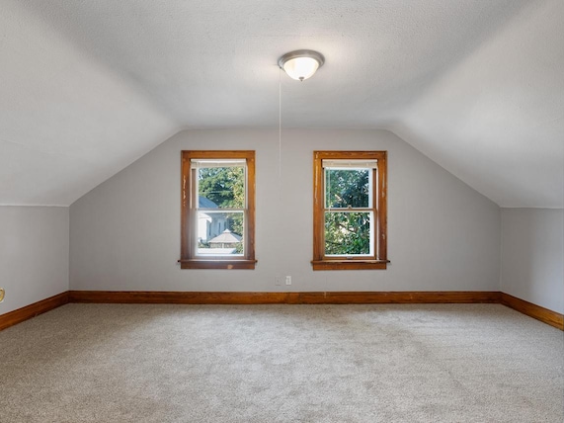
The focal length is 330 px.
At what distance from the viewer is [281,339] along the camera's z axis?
3185mm

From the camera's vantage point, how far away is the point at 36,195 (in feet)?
12.0

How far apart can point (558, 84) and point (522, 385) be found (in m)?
2.05

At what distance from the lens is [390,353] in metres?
2.87

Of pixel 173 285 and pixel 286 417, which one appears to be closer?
pixel 286 417

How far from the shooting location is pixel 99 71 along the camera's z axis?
2.53 m

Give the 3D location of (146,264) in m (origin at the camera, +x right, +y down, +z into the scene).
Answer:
(-1.80, 0.70, 4.44)

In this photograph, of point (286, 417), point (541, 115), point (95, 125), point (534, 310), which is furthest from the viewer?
point (534, 310)

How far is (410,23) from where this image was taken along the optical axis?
202 cm

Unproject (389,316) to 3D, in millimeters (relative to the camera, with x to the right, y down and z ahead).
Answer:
(1255, 1226, 3873)

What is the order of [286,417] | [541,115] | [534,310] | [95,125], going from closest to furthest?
1. [286,417]
2. [541,115]
3. [95,125]
4. [534,310]

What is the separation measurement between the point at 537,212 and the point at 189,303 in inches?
172

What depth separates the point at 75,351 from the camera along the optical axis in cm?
289

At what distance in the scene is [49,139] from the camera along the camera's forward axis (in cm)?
290

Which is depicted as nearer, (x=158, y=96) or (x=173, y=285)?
(x=158, y=96)

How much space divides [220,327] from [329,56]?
9.13 ft

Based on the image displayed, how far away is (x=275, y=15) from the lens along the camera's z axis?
1955 millimetres

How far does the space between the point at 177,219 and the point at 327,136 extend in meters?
2.29

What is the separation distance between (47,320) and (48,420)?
85.1 inches

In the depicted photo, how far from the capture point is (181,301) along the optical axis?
439 cm

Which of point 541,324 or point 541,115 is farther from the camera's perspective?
point 541,324

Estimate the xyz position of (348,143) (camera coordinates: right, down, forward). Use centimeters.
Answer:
(89, -90, 445)

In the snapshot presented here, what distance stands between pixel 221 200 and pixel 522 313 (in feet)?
13.1
